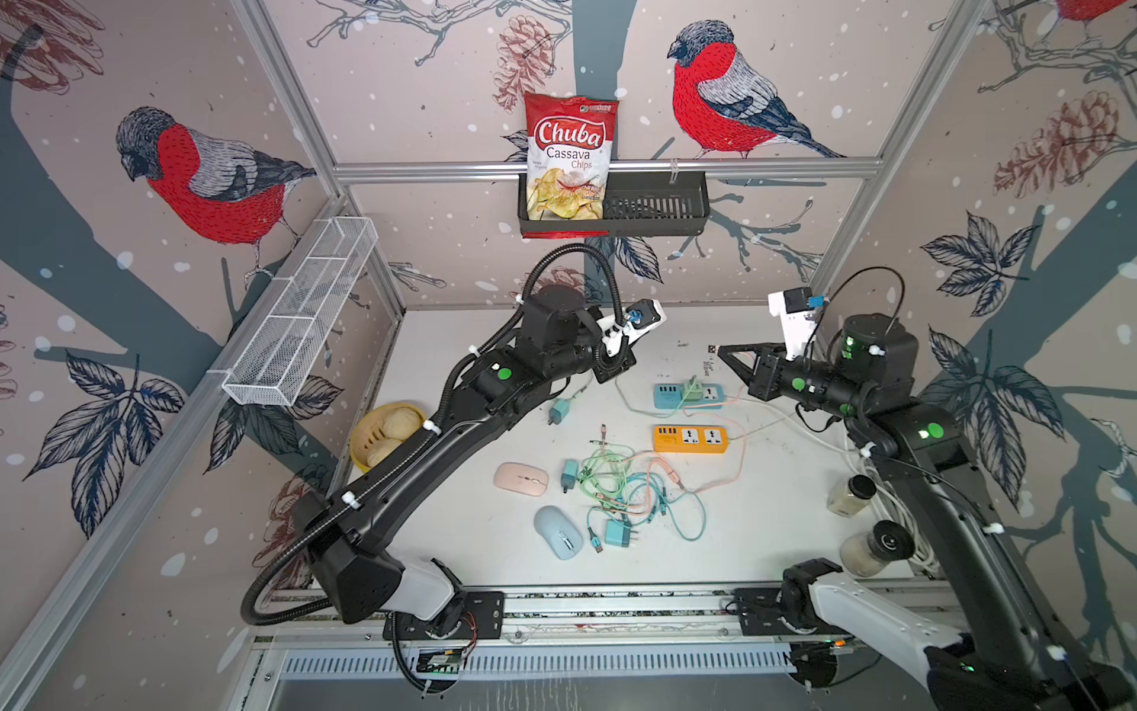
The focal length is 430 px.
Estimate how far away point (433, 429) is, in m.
0.454
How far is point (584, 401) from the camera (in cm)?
102.1
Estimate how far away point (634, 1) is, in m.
0.760
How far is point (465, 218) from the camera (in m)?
1.067
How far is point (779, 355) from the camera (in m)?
0.532
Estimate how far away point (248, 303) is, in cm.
73.5
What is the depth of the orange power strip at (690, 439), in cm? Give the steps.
Opposite edges: (652, 439), (729, 439)
Actual size ~ 16.8 cm
Apparent size = 729 - 652 = 77 px
Distance = focal length * actual size / apparent size = 430 * 16.8 / 77 = 93.8 cm
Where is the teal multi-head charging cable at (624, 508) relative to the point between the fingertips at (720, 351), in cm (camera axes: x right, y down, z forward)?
-12.2, 31.6, 21.5
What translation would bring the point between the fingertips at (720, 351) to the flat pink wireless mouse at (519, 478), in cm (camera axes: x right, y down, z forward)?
-33.4, 26.5, 24.2
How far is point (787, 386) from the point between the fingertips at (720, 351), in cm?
11.5
